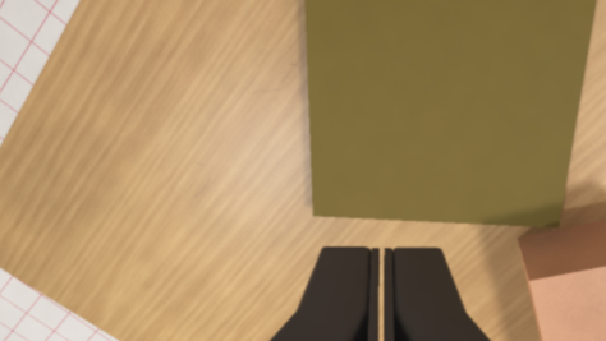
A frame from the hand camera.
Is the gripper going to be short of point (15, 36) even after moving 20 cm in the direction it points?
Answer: Nope
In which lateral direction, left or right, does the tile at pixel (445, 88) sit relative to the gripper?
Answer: Right
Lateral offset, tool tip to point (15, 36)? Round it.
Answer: 13 cm to the left
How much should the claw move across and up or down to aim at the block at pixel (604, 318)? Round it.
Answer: 8 cm to the right, then 7 cm down
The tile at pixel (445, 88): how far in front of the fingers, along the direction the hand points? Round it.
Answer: 10 cm
